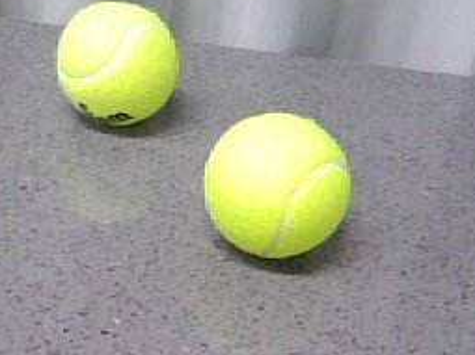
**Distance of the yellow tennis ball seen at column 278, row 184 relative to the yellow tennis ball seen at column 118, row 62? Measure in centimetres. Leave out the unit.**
13.4

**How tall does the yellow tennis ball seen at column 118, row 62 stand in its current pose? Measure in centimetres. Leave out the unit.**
6.1

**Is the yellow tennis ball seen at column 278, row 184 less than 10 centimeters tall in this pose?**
yes

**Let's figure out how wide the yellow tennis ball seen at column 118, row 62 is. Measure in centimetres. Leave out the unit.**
6.5

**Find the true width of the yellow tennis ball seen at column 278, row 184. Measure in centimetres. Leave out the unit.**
6.4

